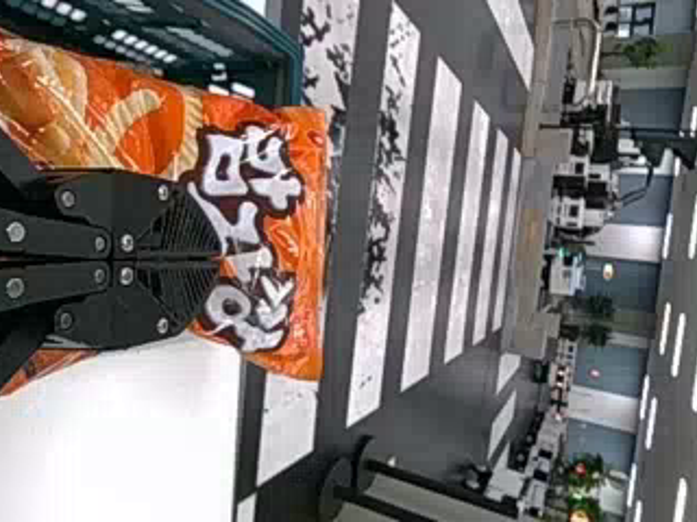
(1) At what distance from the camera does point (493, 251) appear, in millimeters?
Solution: 5163 mm
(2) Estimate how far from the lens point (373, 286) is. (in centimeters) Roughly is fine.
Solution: 263 cm
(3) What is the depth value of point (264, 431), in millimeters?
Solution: 1911 mm
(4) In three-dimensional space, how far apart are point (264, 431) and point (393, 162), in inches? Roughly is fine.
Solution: 61 in
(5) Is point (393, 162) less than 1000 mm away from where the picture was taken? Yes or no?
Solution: no
